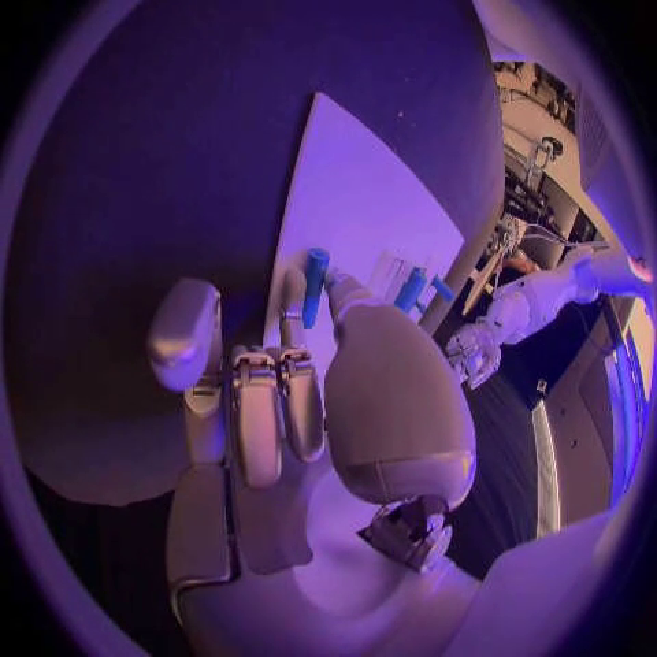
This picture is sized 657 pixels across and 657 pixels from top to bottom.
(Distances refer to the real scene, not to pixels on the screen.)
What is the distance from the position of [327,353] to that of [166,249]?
0.592ft

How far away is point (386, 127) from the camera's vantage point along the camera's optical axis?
0.094 metres

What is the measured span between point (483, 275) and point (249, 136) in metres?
1.931

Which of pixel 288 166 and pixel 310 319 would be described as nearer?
pixel 288 166

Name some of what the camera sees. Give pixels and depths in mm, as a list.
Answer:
- blue peg (316,284): 120 mm

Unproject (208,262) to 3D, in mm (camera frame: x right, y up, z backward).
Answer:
(-63, 28, -86)

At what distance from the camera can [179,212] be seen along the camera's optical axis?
0.207ft

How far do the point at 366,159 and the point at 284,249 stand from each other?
0.242 ft

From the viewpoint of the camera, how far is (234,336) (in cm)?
12.3

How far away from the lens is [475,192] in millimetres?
233

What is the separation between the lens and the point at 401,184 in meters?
0.132

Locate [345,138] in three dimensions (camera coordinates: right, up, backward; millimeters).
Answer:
(12, 88, -86)

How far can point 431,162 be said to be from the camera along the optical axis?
0.136 m

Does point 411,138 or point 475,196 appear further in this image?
point 475,196

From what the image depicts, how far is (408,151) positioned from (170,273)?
180 millimetres

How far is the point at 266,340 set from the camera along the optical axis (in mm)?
144

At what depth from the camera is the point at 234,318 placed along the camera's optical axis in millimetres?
116

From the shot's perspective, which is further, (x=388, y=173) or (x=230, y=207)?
(x=388, y=173)
